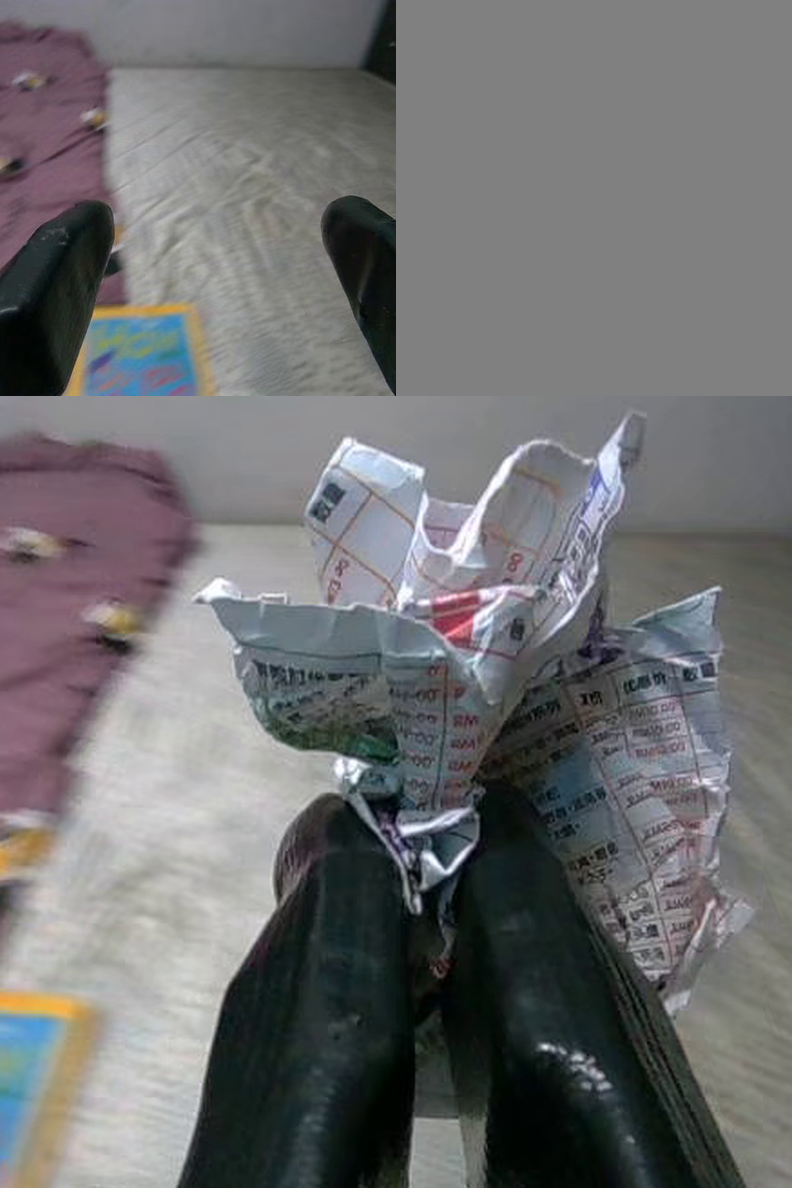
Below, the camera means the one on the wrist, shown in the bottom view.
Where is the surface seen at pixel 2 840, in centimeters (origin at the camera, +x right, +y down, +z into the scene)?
(-32.8, 4.1, 59.9)

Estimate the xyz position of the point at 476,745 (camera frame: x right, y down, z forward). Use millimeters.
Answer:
(8, -5, 75)

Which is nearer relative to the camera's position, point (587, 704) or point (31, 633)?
point (587, 704)

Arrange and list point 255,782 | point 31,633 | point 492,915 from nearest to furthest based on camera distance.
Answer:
1. point 492,915
2. point 255,782
3. point 31,633

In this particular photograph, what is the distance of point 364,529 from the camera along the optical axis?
0.299 feet

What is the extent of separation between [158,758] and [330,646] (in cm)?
71.8

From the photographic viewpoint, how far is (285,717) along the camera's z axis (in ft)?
0.255

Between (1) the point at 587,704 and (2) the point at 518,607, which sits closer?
(2) the point at 518,607

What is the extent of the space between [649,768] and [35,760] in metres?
0.681

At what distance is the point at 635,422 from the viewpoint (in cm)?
9.4

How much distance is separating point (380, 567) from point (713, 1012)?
0.526m

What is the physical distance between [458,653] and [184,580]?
3.758ft

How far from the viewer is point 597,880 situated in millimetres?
105

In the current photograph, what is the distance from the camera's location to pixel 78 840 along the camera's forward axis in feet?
2.091

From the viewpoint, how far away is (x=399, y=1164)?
0.065 meters

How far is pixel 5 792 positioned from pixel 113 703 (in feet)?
0.706

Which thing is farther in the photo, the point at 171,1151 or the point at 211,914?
the point at 211,914

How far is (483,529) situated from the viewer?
8.1 centimetres

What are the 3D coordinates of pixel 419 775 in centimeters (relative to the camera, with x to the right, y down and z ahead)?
(0.2, -0.2, 7.6)

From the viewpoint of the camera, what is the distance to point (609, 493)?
0.085 meters

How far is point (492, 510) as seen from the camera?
8.1 cm

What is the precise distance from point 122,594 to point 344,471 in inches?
38.79

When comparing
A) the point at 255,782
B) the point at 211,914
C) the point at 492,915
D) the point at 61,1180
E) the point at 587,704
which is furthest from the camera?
the point at 255,782
